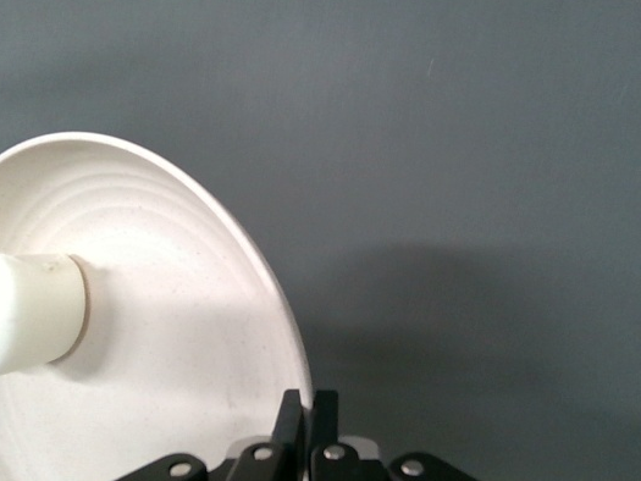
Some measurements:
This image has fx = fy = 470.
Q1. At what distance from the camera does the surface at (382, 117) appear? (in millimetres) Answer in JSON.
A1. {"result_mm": 308}

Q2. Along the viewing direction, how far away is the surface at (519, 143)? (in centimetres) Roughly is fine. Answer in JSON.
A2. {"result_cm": 28}

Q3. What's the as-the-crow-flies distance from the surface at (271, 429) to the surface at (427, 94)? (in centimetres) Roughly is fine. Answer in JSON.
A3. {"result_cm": 22}

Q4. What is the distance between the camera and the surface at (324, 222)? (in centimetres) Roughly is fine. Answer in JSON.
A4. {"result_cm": 33}

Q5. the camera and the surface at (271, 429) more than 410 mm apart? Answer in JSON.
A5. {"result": false}

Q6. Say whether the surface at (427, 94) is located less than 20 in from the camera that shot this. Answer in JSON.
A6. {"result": true}

